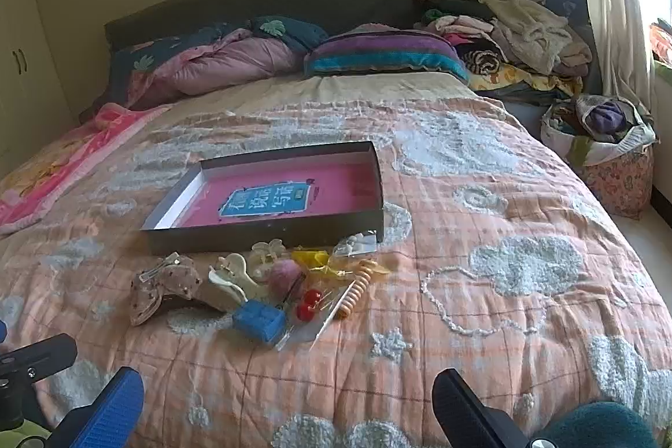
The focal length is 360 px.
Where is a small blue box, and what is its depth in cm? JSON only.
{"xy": [261, 321], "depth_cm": 31.4}
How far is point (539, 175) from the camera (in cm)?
44.3
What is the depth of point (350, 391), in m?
0.271
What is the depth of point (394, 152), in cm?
57.2
